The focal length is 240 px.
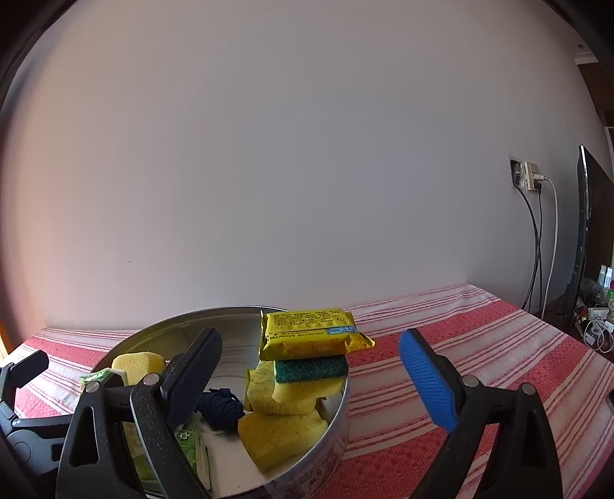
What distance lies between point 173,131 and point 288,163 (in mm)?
245

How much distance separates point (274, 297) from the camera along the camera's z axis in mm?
457

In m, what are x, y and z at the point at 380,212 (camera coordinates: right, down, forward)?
(0.138, -0.100, 0.433)

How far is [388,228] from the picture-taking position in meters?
0.443

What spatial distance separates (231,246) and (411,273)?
0.373 m

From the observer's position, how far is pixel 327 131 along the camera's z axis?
0.382 m

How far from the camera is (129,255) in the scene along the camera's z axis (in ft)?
1.333

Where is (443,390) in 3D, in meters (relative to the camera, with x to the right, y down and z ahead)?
(0.047, 0.044, 0.064)

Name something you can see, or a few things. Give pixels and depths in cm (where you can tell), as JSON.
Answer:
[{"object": "round metal tin", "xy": [214, 323]}, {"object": "yellow packet", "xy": [311, 332]}, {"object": "striped cloth", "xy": [480, 346], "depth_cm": 26.1}, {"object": "dark screen", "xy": [591, 230]}]

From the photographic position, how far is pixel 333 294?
1.531 ft

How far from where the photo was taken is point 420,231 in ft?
1.482

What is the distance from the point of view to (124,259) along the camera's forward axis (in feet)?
1.336

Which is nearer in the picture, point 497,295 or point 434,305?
point 434,305

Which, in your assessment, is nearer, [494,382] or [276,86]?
[494,382]

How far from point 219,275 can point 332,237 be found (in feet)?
0.746

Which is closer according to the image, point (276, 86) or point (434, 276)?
point (276, 86)

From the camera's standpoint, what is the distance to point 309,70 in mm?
341

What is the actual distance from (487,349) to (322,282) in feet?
1.052
